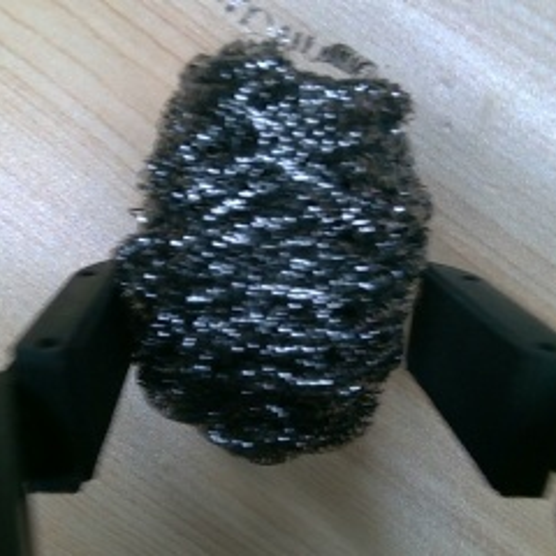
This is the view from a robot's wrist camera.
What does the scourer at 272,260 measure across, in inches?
Approximately 1.5 in.
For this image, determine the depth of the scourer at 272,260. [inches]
Approximately 2.5 in.
